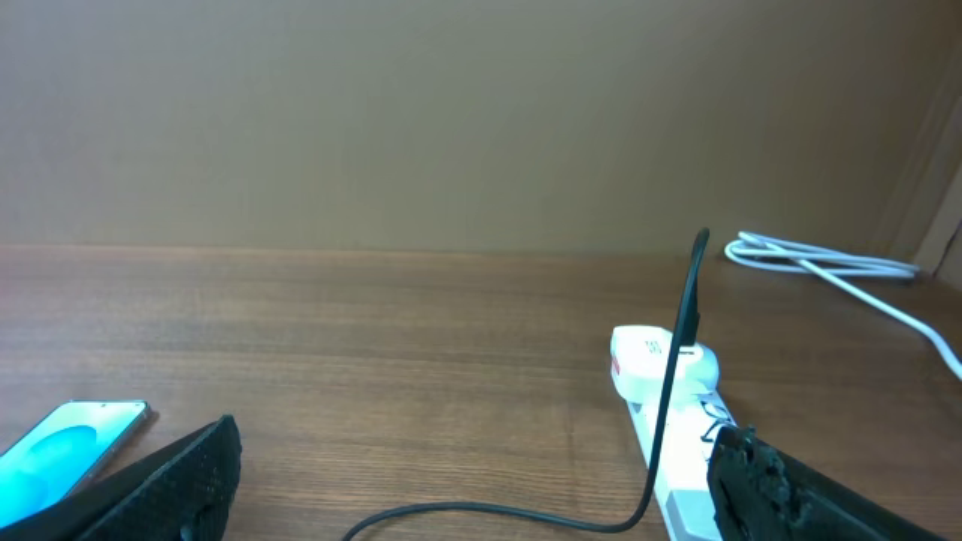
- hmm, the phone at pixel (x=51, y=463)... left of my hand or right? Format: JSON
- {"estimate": "left"}
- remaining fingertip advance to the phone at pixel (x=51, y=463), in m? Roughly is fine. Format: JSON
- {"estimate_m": 0.16}
